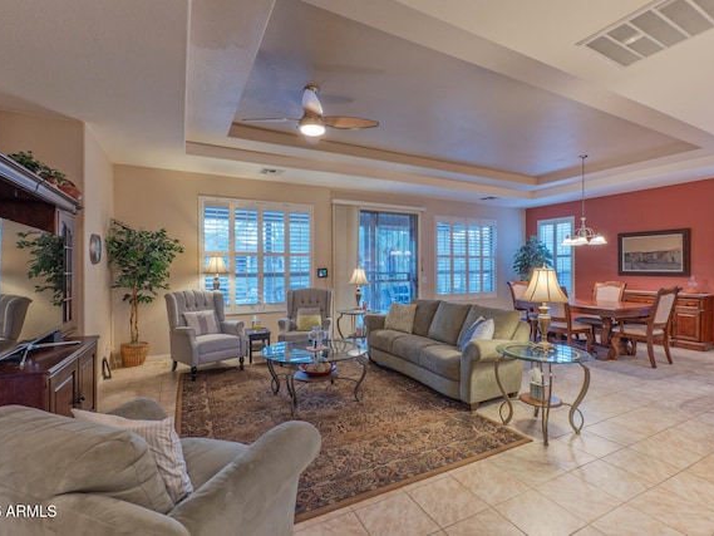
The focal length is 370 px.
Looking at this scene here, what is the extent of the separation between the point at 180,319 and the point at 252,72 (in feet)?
9.88

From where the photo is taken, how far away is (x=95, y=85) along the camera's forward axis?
113 inches

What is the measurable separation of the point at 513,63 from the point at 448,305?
8.49 feet

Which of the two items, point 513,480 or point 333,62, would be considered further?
point 333,62

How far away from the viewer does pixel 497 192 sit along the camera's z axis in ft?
23.4

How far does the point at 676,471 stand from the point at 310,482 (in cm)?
234

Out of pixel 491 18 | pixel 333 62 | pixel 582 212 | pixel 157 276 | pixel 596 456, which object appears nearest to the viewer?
pixel 491 18

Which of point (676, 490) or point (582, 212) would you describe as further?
point (582, 212)

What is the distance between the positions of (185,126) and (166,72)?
3.84 feet

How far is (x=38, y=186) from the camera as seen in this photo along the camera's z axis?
8.21 ft

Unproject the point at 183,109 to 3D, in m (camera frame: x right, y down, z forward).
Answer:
(-1.54, -1.41, 3.36)

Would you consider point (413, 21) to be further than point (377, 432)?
No

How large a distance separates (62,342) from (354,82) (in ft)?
10.5

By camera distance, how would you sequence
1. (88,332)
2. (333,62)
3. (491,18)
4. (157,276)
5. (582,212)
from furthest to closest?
1. (582,212)
2. (157,276)
3. (88,332)
4. (333,62)
5. (491,18)

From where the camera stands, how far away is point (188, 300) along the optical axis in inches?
190

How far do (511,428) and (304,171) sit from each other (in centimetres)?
417

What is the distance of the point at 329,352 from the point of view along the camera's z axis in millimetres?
3621

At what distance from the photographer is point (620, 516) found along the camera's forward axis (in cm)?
193

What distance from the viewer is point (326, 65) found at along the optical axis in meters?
3.10

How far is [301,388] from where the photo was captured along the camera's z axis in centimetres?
396

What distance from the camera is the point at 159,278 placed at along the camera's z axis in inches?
194

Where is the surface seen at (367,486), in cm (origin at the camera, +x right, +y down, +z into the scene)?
(6, 131, 223)

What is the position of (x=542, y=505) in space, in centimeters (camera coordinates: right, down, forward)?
(103, 132, 203)
